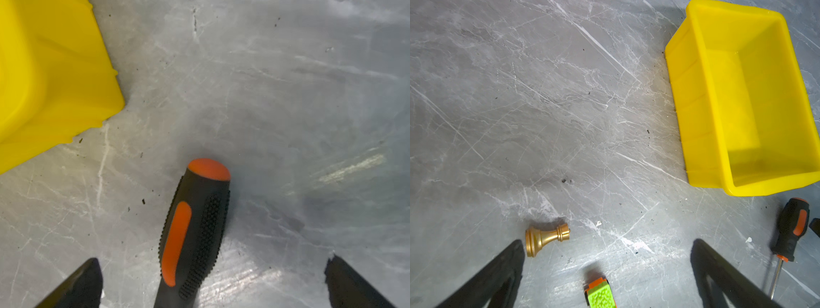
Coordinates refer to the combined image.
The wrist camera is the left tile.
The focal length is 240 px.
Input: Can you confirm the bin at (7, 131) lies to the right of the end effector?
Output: No
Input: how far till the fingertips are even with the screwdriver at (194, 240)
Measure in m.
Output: ~0.020 m
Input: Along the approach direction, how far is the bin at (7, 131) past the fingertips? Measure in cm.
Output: ~1.2 cm
